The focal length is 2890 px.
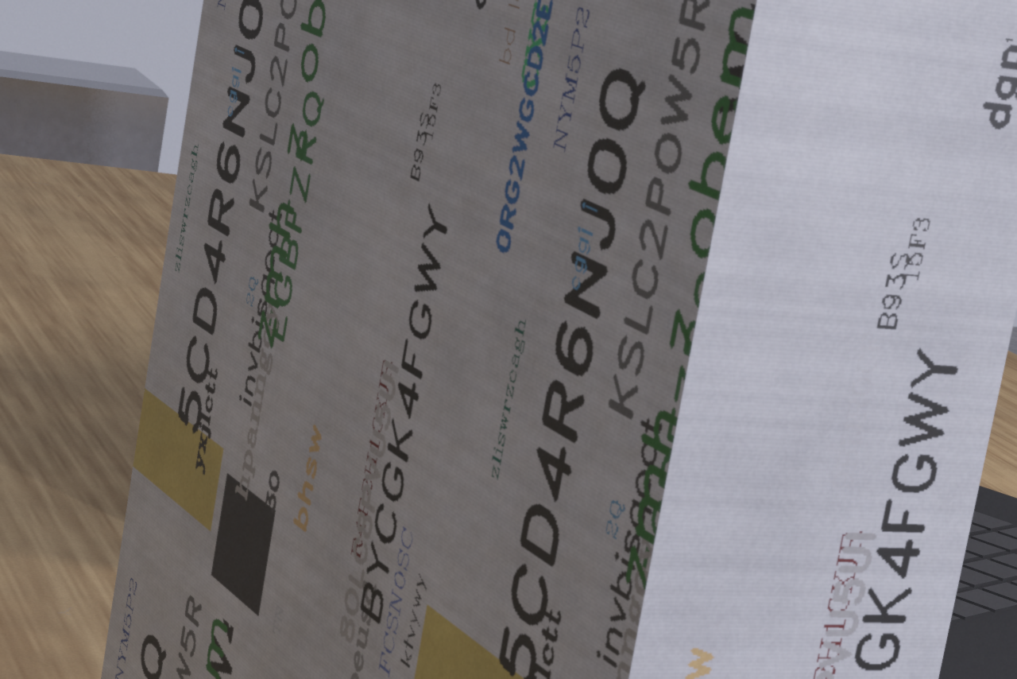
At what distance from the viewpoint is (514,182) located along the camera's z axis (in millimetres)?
458

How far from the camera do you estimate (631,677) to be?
42.0 centimetres

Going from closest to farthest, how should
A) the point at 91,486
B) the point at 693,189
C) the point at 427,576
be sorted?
the point at 693,189
the point at 427,576
the point at 91,486

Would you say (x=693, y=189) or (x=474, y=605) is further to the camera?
(x=474, y=605)

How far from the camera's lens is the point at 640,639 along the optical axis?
16.51 inches

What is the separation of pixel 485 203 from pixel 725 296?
0.067m

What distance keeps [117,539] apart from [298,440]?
0.369 meters

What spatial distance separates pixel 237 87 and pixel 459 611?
0.136 metres

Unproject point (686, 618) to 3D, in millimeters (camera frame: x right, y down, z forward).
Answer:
(26, 41, 422)

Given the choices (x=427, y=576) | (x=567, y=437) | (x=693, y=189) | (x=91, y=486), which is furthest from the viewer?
(x=91, y=486)

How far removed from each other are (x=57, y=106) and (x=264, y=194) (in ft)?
4.041

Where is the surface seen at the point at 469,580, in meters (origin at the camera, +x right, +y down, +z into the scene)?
(-0.006, 0.039, 0.464)

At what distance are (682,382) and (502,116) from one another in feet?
0.233

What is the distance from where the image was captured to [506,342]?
45.8cm

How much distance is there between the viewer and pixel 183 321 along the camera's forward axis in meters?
0.574

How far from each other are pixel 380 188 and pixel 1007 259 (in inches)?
4.67

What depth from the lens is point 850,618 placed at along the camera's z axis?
43.6 centimetres

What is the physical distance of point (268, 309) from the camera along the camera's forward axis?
0.538 metres

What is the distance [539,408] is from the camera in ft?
1.467

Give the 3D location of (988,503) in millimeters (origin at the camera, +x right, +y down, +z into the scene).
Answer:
(179, 61, 1076)

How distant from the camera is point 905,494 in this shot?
43.5cm

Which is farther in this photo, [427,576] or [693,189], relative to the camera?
[427,576]

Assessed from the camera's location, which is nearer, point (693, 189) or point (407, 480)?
point (693, 189)
